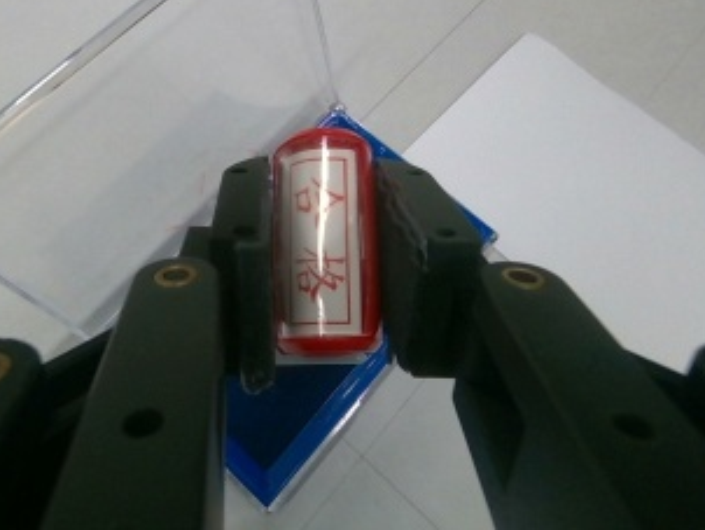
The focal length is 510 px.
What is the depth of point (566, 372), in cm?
6.0
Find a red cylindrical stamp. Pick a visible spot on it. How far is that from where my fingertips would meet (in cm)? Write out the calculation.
Where the fingertips would meet: pixel (309, 228), depth ≈ 10.8 cm
Red cylindrical stamp: pixel (323, 162), depth ≈ 10.5 cm
Ahead = object depth − fingertip depth = 10.5 − 10.8 = -0.3 cm
Right of the fingertips ≈ 0.3 cm
Down from the fingertips ≈ -1.3 cm
Straight-line distance = √(ahead² + right² + down²) = √((-0.3)² + 0.3² + (-1.3)²) = 1.4 cm
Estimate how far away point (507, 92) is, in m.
0.236
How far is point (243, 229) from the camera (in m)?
0.088
